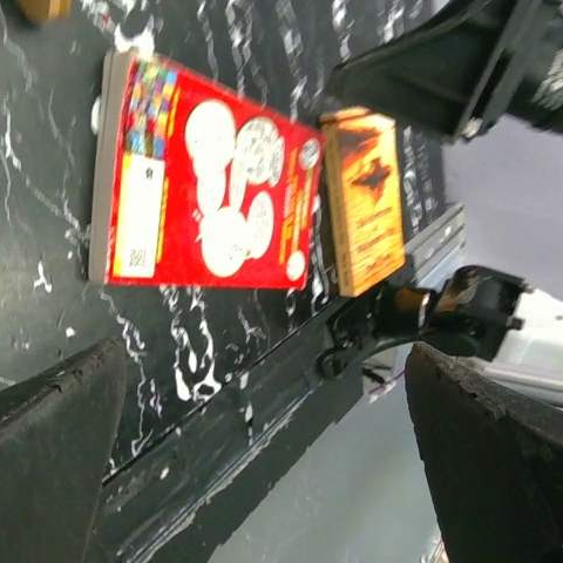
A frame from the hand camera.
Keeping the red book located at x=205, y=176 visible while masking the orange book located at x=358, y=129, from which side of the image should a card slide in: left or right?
right
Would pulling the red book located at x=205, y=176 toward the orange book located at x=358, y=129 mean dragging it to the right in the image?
yes
